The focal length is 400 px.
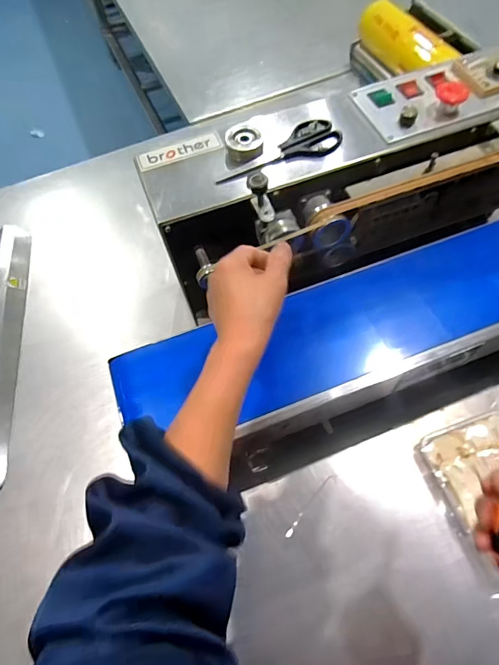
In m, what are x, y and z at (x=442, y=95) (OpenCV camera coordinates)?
(0.240, -0.295, 0.503)

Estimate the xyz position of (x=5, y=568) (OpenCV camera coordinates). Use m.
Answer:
(-0.326, 0.315, 0.540)

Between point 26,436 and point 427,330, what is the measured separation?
1.986ft

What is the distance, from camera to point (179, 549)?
25.2 centimetres

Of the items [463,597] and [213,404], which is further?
[463,597]

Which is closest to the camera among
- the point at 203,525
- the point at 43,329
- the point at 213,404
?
the point at 203,525

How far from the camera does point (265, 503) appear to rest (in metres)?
0.549

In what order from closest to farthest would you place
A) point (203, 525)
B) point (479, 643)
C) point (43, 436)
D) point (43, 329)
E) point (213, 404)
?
point (203, 525) < point (213, 404) < point (479, 643) < point (43, 436) < point (43, 329)

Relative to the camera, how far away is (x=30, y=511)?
56.9 cm

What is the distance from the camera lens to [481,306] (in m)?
0.511

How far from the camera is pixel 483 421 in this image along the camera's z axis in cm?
55.9

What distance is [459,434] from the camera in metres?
0.542

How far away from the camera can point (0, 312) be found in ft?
2.333

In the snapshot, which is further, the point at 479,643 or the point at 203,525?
the point at 479,643

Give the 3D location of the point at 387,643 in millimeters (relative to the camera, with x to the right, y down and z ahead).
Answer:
(162, 365, 475)

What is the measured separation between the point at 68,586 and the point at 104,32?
2.728 metres

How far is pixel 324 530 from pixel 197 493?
33.3 centimetres

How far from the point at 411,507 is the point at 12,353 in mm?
669

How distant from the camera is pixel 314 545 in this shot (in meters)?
0.528

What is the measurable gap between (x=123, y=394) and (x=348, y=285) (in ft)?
1.030

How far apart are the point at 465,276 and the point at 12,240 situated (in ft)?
2.600

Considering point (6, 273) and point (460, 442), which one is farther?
point (6, 273)

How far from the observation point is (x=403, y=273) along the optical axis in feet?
1.701
